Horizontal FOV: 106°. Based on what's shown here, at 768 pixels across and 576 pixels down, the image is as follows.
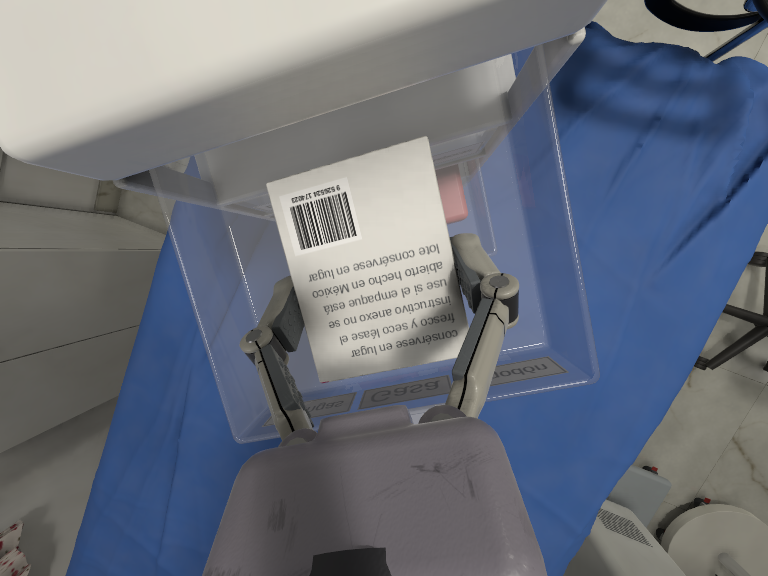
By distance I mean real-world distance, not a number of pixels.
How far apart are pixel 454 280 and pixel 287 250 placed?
2.80 inches

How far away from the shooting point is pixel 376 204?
0.382ft

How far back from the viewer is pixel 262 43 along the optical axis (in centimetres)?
6.9

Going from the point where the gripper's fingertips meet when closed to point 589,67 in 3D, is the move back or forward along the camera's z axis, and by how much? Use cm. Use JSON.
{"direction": "forward", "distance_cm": 19.8}

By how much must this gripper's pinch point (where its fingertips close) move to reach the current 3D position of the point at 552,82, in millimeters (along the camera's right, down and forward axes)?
(199, -234, 205)

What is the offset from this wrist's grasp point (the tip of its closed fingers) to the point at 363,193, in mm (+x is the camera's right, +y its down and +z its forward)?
(-5, -35, -13)

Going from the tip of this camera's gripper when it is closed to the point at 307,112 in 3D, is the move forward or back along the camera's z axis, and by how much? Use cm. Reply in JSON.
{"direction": "back", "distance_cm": 3.6}

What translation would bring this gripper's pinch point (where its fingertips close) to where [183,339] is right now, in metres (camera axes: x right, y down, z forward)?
(-0.288, 0.078, 0.290)

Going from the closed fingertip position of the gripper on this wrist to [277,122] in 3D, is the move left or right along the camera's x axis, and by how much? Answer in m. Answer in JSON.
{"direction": "left", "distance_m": 0.031}

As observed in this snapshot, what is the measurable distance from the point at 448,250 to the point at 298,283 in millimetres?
65

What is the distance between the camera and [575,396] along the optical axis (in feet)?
1.230

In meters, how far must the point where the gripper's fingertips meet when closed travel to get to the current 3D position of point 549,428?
0.389

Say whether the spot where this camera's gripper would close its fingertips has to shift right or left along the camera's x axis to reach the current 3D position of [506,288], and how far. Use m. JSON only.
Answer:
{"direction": "right", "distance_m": 0.042}

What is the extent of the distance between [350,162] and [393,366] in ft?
0.283

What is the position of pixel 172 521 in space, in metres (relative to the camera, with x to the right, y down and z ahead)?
(-0.340, 0.376, 0.465)

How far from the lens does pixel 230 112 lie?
0.084 m

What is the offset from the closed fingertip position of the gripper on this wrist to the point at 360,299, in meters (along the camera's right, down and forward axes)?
(-0.006, 0.008, -0.007)

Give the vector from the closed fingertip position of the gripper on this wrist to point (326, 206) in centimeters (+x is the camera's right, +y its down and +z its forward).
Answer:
(-2.0, -3.0, -1.1)

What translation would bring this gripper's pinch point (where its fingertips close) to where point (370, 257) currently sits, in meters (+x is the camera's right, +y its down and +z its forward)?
(-0.002, -0.009, -0.010)

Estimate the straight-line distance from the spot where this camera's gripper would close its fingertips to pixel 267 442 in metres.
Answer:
0.418
